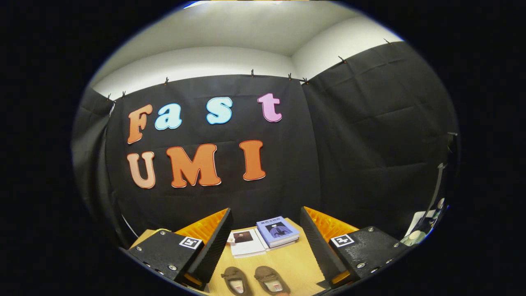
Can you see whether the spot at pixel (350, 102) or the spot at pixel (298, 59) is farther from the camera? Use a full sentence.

Of the spot at pixel (350, 102) and the spot at pixel (298, 59), the one farther from the camera is the spot at pixel (298, 59).

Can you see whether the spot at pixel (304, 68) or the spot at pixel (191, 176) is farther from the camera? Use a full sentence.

Of the spot at pixel (304, 68) and the spot at pixel (191, 176), the one farther from the camera is the spot at pixel (304, 68).

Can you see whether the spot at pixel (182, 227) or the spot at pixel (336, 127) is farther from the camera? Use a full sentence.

Of the spot at pixel (182, 227) and the spot at pixel (336, 127), the one farther from the camera is the spot at pixel (336, 127).

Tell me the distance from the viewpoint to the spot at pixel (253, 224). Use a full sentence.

From the lens, the spot at pixel (253, 224) is about 88.0 centimetres away.

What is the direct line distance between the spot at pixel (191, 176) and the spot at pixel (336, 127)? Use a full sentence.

The distance separating the spot at pixel (191, 176) and the spot at pixel (336, 127) is roughly 118.7 centimetres.

